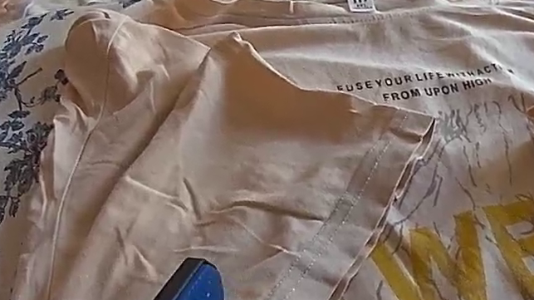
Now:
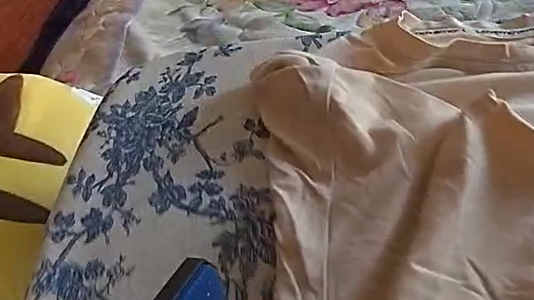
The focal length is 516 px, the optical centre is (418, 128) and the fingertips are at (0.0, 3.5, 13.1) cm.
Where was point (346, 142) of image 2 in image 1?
[116, 82]
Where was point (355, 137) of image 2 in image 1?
[123, 78]
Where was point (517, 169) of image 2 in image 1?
[251, 105]
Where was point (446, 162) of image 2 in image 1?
[185, 96]
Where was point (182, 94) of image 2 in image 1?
[17, 51]
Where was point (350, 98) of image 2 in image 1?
[129, 46]
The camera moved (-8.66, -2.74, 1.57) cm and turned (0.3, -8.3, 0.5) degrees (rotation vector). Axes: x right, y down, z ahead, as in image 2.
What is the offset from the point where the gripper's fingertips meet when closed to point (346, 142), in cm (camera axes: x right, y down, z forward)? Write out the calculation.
In image 1: (116, 82)
Lens distortion: too large to triangulate
Estimated depth ≈ 23.2 cm
Right of the camera = (x − centre x) × depth ÷ focal length = (346 − 418) × 23.2 ÷ 516 = -3.2 cm
Down from the camera = (y − centre y) × depth ÷ focal length = (142 − 128) × 23.2 ÷ 516 = 0.6 cm
From the fingertips = (right, down, depth) − fingertips = (-3.2, 0.6, 23.2) − (0.0, 3.5, 13.1) = (-3.2, -2.9, 10.1) cm
If I closed now, would that point be between the fingertips? no
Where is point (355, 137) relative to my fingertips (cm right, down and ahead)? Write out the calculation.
In image 1: (123, 78)
Lens distortion: too large to triangulate
Estimated depth ≈ 23.3 cm
Right of the camera = (x − centre x) × depth ÷ focal length = (355 − 418) × 23.3 ÷ 516 = -2.8 cm
Down from the camera = (y − centre y) × depth ÷ focal length = (137 − 128) × 23.3 ÷ 516 = 0.4 cm
From the fingertips = (right, down, depth) − fingertips = (-2.8, 0.4, 23.3) − (0.0, 3.5, 13.1) = (-2.8, -3.1, 10.2) cm
If I closed now, would that point be between the fingertips? no
